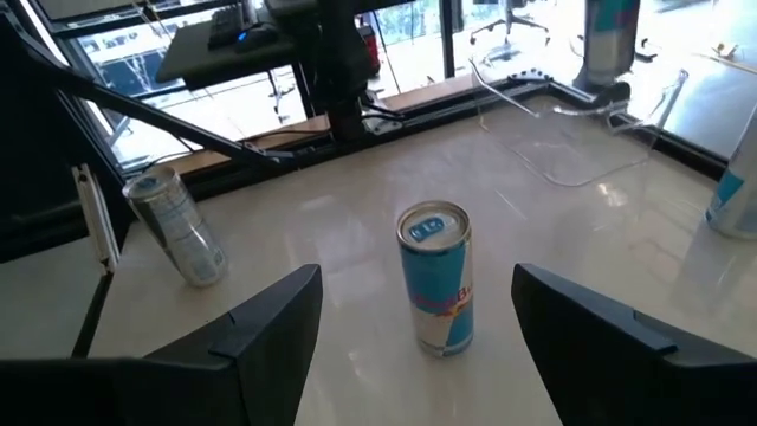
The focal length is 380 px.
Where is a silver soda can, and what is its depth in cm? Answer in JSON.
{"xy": [731, 212], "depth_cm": 36.6}
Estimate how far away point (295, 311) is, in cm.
8.2
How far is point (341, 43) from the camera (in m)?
0.525
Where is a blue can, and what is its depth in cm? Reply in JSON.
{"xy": [434, 223], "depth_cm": 27.0}
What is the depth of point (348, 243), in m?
0.468
